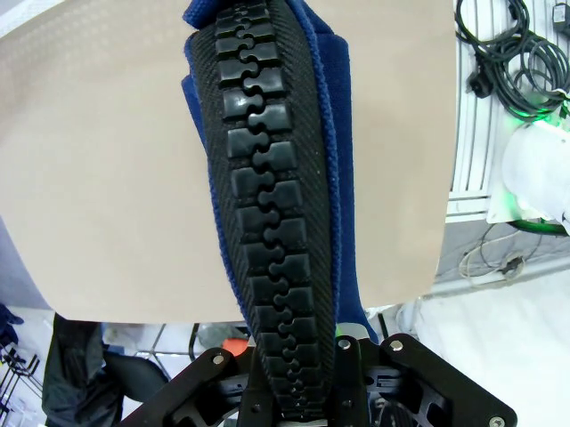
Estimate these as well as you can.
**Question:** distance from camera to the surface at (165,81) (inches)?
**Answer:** 10.8 in

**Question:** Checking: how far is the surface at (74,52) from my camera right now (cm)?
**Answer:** 24.9 cm

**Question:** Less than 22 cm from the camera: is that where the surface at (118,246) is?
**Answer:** no

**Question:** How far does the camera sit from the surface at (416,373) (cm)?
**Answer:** 9.0 cm

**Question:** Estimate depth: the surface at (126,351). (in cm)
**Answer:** 180.9 cm

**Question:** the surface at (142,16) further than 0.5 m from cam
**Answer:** no

